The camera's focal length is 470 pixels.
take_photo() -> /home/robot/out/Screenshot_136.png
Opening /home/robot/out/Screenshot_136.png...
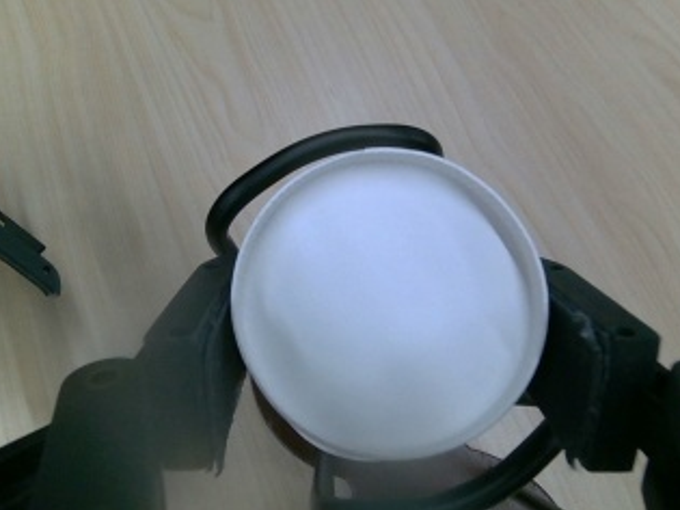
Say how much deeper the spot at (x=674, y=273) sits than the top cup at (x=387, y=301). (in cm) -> Roughly 16.2 centimeters.
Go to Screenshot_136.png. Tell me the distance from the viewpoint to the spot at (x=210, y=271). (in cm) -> Roughly 9.0 centimeters from the viewpoint.
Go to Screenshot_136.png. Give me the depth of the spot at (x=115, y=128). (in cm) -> I'd estimate 26.8 centimeters.
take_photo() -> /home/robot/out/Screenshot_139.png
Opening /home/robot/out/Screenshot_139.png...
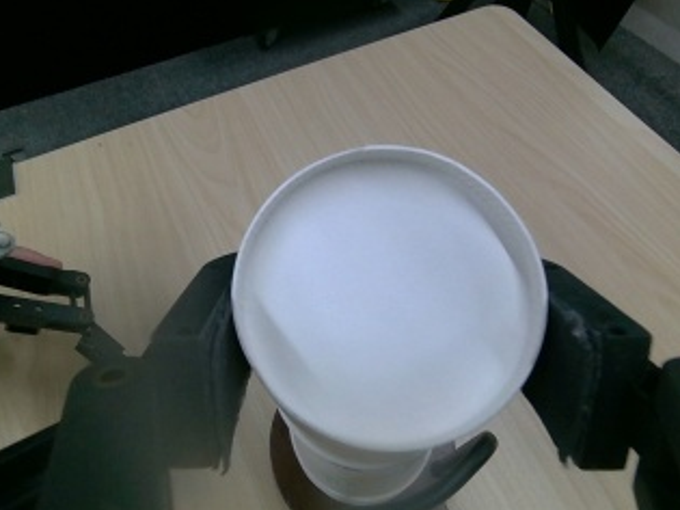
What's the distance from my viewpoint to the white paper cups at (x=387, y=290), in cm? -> I'd say 8.1 centimeters.
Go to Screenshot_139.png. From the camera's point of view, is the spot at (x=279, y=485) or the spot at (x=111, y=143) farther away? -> The spot at (x=111, y=143) is more distant.
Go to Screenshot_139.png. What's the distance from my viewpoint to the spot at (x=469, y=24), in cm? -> Roughly 48.1 centimeters.
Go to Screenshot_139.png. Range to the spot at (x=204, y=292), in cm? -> About 8.2 centimeters from the camera.
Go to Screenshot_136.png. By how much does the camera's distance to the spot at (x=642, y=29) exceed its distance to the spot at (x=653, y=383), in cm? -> Depth difference is 21.4 centimeters.
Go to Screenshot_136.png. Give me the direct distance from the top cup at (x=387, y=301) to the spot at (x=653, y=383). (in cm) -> Approximately 4.2 centimeters.
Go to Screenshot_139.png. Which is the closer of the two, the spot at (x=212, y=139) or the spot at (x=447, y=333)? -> The spot at (x=447, y=333) is closer.
